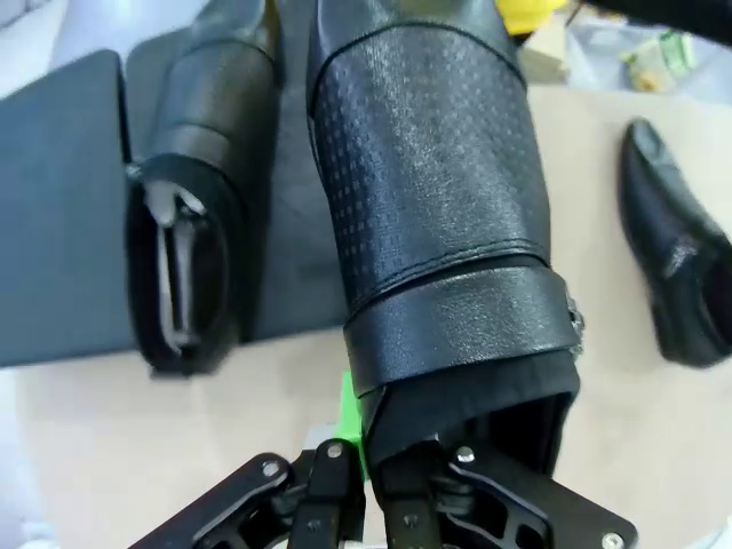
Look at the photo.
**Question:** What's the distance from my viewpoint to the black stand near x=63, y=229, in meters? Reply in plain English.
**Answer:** From where the picture was taken, the black stand near x=63, y=229 is about 0.276 meters away.

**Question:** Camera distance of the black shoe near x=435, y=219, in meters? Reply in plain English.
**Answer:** Seen from the camera, the black shoe near x=435, y=219 lies at a depth of 0.108 meters.

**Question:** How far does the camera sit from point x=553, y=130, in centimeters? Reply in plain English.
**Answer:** The camera is separated from point x=553, y=130 by 39.2 centimeters.

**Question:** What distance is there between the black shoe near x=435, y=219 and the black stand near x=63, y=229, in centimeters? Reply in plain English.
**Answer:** As the crow flies, the black shoe near x=435, y=219 to the black stand near x=63, y=229 is 32.0 centimeters.

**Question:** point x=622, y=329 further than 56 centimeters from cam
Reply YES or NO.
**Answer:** NO

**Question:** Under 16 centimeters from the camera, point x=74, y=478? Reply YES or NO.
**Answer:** NO

